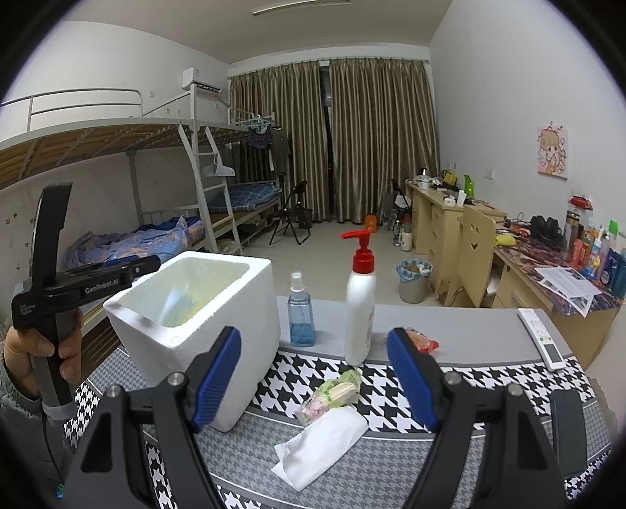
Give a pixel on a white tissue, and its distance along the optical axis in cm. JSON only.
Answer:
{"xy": [325, 446], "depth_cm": 21.0}

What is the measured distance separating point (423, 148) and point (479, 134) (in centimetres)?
151.6

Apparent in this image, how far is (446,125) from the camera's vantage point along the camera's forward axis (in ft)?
8.17

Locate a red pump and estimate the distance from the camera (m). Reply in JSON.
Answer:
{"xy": [362, 305], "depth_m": 0.296}

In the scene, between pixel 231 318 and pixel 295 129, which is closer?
pixel 231 318

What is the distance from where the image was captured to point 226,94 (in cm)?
321.6

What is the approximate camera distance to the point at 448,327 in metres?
0.40

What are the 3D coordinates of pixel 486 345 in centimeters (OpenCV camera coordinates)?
(31.2, 14.3, 33.2)

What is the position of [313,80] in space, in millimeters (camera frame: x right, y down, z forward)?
(-6, -2932, 2948)

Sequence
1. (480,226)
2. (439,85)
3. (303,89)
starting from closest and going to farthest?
(480,226)
(439,85)
(303,89)

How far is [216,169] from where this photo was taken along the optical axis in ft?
6.13

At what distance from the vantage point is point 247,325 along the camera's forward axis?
0.871 ft

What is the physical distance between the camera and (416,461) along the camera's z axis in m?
0.19

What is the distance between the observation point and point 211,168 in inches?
74.10

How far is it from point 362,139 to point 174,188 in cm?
275.9

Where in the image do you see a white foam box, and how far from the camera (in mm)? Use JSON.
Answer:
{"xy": [251, 326], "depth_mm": 276}

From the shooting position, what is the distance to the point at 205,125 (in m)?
1.72

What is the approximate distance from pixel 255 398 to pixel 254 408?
16mm

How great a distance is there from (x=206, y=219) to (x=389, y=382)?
1.79 meters

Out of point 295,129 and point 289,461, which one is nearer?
point 289,461
